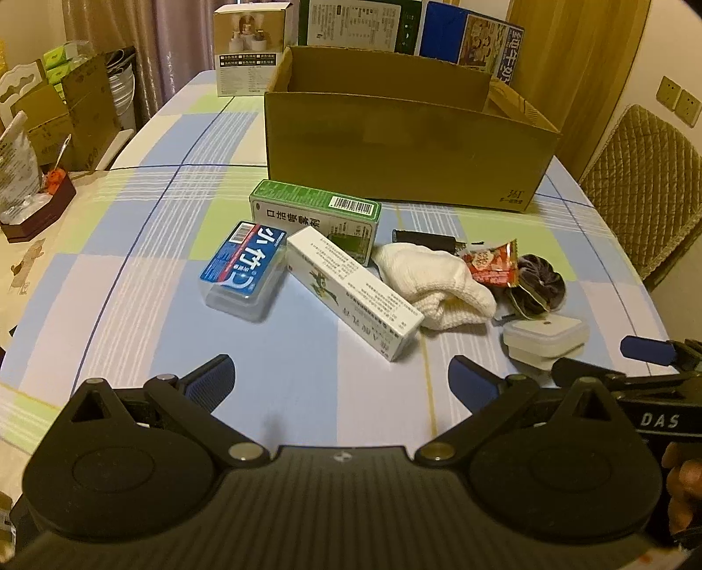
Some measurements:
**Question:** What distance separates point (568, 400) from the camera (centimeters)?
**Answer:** 6.9cm

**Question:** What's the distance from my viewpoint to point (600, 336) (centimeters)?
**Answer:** 27.5cm

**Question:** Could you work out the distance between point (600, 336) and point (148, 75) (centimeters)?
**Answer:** 187.0cm

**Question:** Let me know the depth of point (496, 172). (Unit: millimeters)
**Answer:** 340mm

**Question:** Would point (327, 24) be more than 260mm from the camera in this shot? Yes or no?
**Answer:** yes

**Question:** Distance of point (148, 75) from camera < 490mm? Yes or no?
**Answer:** no

